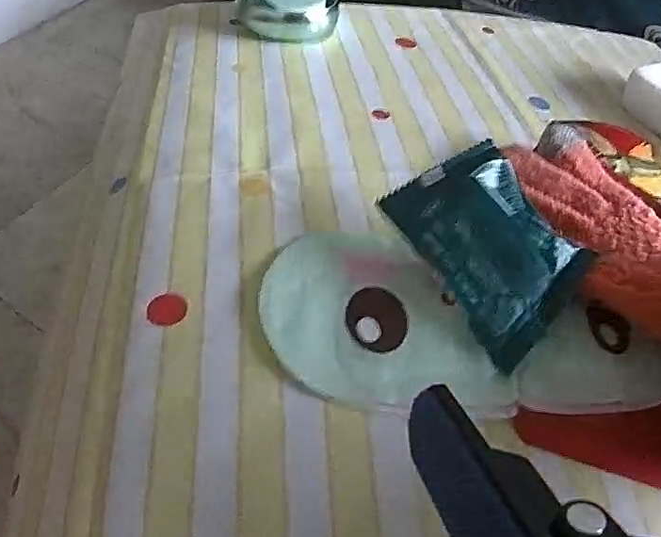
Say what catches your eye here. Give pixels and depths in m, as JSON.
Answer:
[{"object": "fuzzy orange-red glove", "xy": [660, 254], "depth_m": 0.190}, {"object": "green tin", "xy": [287, 11], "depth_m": 0.332}, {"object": "red envelope", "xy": [614, 443], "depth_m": 0.178}, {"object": "mint green eye mask", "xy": [348, 338], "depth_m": 0.195}, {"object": "crumpled teal snack wrapper", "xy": [481, 262], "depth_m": 0.198}]

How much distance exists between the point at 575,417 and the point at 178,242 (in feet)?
0.532

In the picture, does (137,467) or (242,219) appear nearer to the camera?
(137,467)

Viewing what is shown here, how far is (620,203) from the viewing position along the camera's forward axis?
229mm

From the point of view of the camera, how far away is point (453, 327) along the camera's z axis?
199 millimetres

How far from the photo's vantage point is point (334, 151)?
0.270 meters

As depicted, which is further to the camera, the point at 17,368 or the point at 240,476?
the point at 17,368

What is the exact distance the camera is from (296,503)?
157 mm

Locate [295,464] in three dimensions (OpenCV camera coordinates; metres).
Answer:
(-0.009, 0.058, 0.166)

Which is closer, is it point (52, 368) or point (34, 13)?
point (52, 368)

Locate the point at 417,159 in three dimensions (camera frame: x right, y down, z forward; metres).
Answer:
(0.043, -0.051, 0.273)

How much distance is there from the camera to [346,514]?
0.515 feet

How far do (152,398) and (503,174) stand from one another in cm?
14.5

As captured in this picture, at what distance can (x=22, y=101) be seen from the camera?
40.02 inches

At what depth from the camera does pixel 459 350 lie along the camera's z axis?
19.4cm

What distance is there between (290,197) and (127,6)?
134.9cm

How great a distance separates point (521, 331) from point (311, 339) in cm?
7.2

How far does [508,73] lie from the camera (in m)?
0.349
